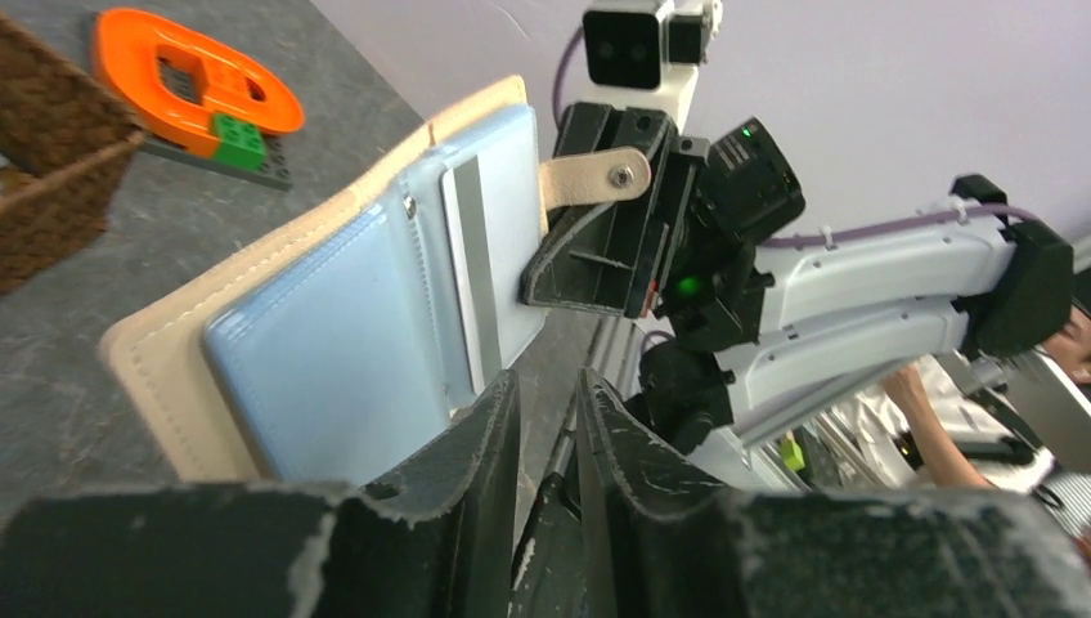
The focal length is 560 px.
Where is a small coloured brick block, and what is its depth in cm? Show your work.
Position in the image: (239, 151)
Edges: (232, 164), (243, 121)
Size in pixels = √((243 − 232)² + (164 − 121)²) = 44 px
Actual size ≈ 3.4 cm
Depth = focal length × actual size / size in pixels = 560 × 3.4 / 44 = 43.3 cm
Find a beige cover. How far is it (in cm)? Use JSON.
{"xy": [149, 346], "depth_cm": 9.9}
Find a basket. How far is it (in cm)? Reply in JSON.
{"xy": [70, 128], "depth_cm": 28.8}
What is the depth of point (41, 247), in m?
0.260
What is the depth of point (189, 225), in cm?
36.2
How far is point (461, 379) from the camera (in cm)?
20.0
